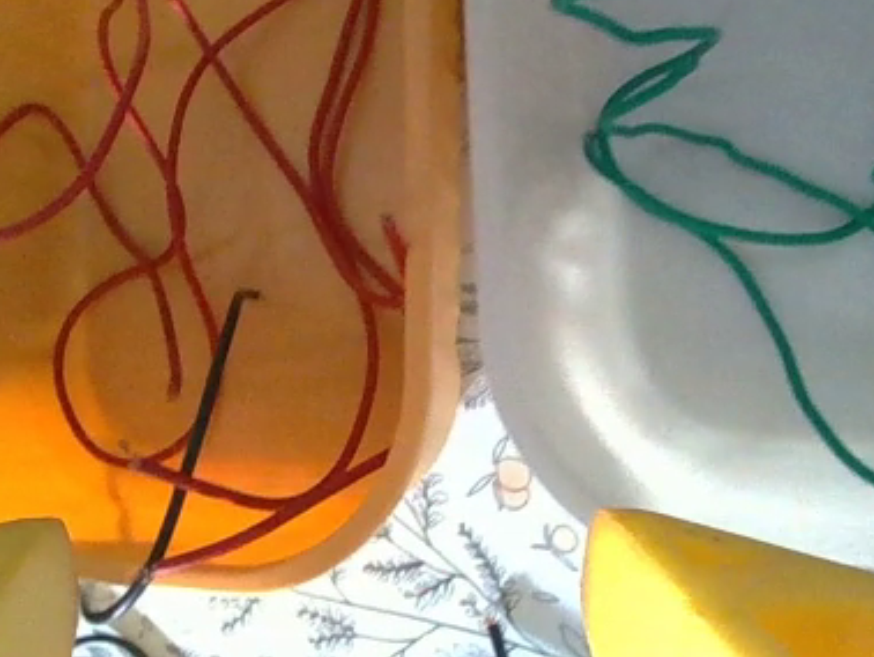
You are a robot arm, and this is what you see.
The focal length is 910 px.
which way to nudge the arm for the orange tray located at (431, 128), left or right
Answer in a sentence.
With the gripper as reference, the orange tray located at (431, 128) sits to the right.
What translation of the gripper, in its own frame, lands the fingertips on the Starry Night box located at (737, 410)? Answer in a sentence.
I can't see the Starry Night box here.
